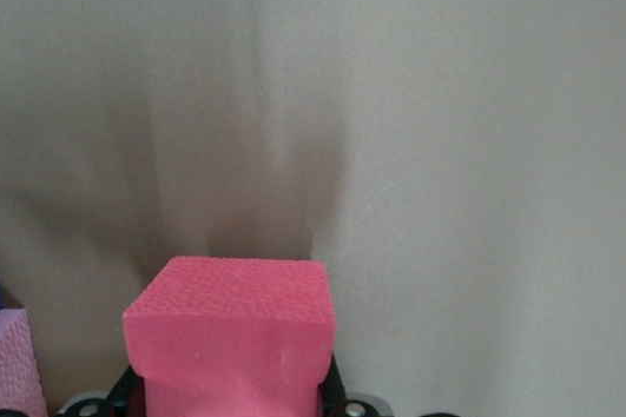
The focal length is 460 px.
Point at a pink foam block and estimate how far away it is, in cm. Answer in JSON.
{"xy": [230, 337], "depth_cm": 12.5}
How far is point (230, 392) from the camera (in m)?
0.129
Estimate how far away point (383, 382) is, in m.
0.216
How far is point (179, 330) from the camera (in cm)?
12.6
